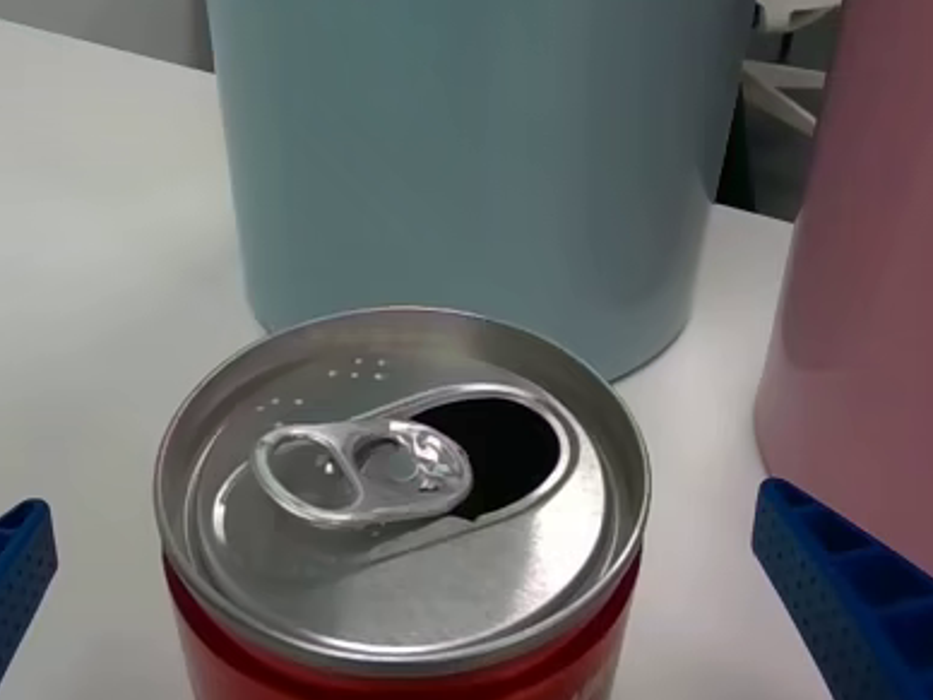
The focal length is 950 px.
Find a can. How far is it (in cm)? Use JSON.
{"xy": [402, 609], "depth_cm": 8.6}
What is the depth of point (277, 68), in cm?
22.7
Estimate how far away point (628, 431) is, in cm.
10.3
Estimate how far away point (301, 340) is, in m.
0.120
